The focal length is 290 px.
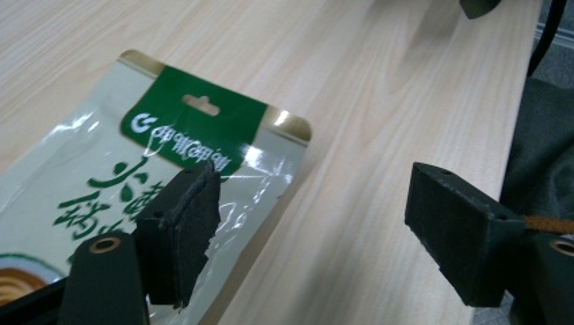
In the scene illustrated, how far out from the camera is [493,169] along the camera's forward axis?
150 millimetres

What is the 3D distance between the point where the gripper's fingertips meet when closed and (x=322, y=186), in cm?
3.7

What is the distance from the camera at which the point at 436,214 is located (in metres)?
0.084

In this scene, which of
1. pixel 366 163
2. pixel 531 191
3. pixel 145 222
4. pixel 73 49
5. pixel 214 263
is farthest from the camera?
pixel 531 191

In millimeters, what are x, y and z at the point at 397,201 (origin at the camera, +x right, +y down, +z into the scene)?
(54, 19, 144)

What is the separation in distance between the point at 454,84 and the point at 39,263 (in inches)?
9.18

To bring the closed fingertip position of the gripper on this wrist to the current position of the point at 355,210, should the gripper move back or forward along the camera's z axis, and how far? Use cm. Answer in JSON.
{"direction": "forward", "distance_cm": 2.9}

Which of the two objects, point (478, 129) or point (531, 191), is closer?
point (478, 129)

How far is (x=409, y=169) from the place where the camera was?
0.499 feet

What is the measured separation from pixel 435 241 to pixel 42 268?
156mm

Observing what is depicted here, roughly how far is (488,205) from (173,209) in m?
0.075

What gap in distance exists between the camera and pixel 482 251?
66 mm

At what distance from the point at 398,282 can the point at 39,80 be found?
24.0 centimetres

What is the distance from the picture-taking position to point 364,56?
189 mm

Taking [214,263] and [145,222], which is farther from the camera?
[214,263]

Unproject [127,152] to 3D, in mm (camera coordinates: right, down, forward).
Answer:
(-84, -6, 155)

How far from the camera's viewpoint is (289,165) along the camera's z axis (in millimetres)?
153

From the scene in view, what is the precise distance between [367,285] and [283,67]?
0.134 meters

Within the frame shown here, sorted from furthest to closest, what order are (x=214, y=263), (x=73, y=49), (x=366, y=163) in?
(x=73, y=49) > (x=366, y=163) > (x=214, y=263)

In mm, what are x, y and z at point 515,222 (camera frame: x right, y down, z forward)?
(50, 13, 64)

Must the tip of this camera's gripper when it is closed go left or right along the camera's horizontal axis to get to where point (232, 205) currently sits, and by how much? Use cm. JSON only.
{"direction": "left", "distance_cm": 3.7}

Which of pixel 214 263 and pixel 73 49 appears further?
pixel 73 49

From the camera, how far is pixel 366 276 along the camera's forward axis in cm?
12.9

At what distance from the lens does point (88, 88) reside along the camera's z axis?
183 millimetres

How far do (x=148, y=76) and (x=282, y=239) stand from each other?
0.121 meters

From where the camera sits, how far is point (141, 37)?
0.667 feet

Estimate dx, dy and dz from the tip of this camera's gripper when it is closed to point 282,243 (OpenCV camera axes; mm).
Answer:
(-12, 30, 24)
